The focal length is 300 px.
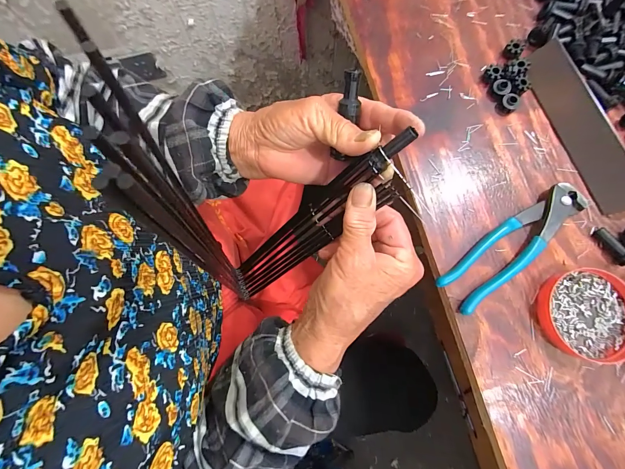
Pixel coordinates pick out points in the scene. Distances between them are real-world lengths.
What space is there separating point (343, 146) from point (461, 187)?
0.524 ft

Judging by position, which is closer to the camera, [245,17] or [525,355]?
[525,355]

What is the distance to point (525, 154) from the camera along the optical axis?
1.047 ft

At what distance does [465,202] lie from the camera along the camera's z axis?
12.08 inches

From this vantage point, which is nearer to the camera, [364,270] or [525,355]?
[364,270]

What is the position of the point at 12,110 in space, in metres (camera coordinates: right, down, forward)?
(-0.161, -0.066, 0.162)

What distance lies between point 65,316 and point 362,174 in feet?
0.638

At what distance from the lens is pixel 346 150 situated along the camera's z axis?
0.221 m

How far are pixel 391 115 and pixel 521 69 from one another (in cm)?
22.0

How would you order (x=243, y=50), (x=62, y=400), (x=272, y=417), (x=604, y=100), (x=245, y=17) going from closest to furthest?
(x=62, y=400)
(x=272, y=417)
(x=604, y=100)
(x=245, y=17)
(x=243, y=50)

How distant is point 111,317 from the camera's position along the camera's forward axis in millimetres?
165

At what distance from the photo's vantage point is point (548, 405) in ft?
0.857

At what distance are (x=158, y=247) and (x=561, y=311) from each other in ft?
1.147

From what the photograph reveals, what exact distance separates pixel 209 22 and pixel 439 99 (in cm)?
69.9

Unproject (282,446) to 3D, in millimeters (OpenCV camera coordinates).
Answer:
(-21, 145, 207)

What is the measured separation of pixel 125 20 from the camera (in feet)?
2.301

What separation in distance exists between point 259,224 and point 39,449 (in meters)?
0.382

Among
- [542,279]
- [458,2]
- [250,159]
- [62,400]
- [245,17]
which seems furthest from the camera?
[245,17]

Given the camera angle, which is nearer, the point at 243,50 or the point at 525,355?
the point at 525,355

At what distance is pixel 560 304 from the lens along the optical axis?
10.88 inches

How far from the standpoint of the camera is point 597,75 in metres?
0.324

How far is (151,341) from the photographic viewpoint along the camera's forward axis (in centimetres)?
19.4

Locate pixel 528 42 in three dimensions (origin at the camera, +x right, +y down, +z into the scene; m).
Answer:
(0.249, -0.221, 0.347)
